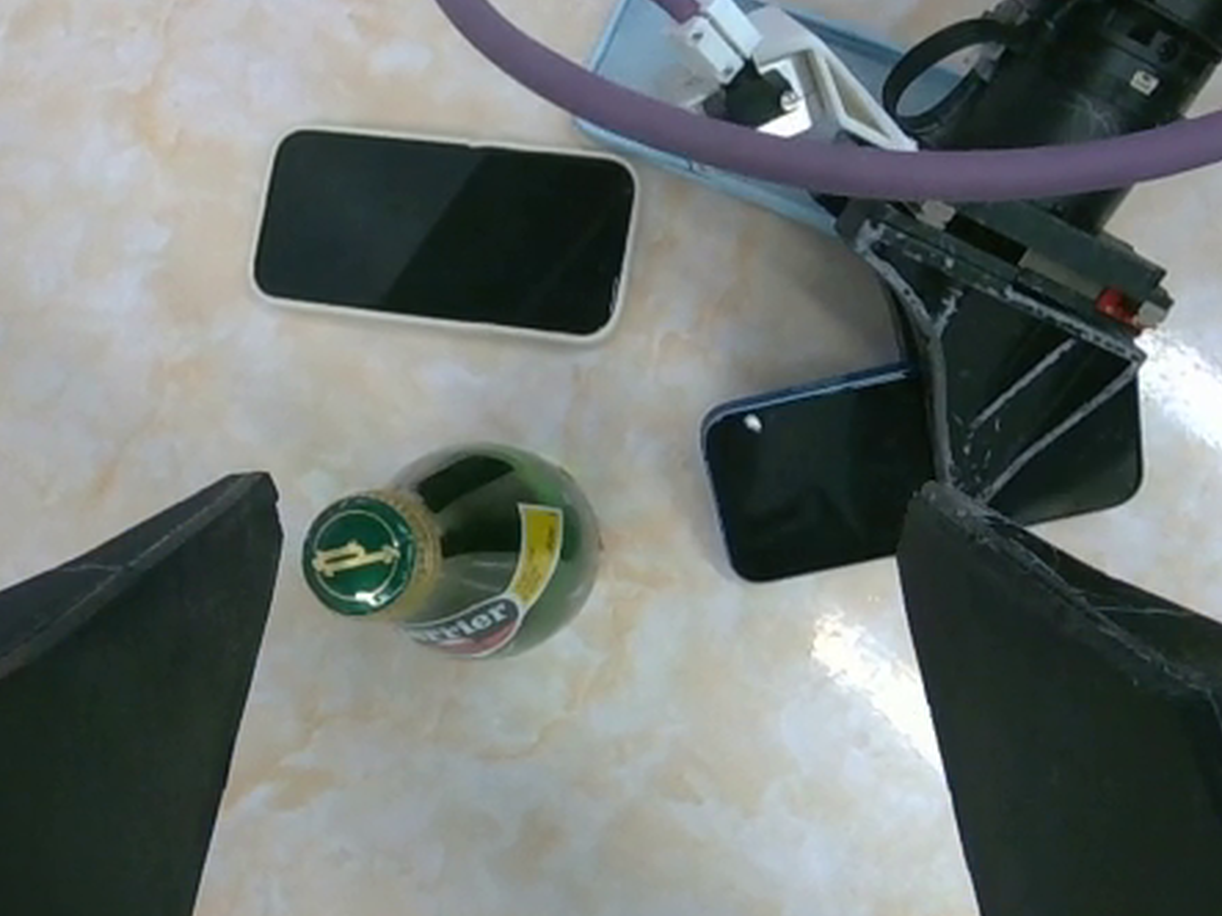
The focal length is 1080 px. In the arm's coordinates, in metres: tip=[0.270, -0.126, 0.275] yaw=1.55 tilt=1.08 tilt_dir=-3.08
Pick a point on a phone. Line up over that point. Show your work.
Phone: pixel (404, 227)
Spot straight below the gripper: (698, 563)
Gap right in the picture ~ -0.110 m
Gap up in the picture ~ 0.130 m
Picture right, in the arm's axes = (cos(yaw), sin(yaw)) = (cos(1.55), sin(1.55)) = (0.021, 1.000)
Picture up, in the arm's axes = (-sin(yaw), cos(yaw)) = (-1.000, 0.021)
Move = gap right * picture right + gap up * picture up = -0.110 * (0.021, 1.000) + 0.130 * (-1.000, 0.021) = (-0.132, -0.107) m
Goal = tip + move = (0.270, -0.126) + (-0.132, -0.107) = (0.138, -0.233) m
Length of the move = sqrt((-0.132)**2 + (-0.107)**2) = 0.170 m
Lined up before the move (within 0.02 m)? 0.170 >= 0.02, so no
